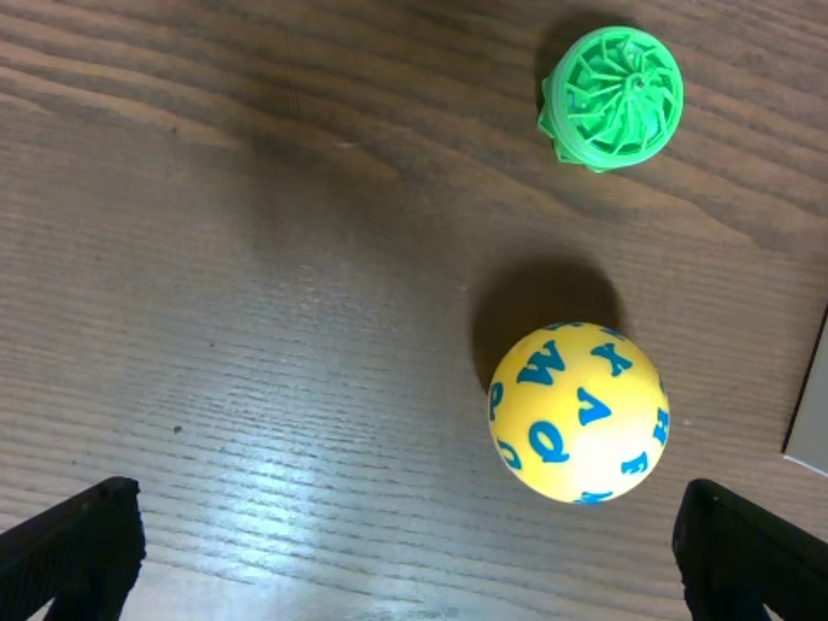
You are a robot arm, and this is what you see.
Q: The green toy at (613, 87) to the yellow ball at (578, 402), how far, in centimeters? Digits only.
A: 11.7
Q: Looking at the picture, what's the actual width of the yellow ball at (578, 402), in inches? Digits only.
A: 2.4
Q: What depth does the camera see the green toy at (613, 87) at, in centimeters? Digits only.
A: 20.6
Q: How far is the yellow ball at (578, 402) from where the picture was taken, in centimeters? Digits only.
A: 18.2
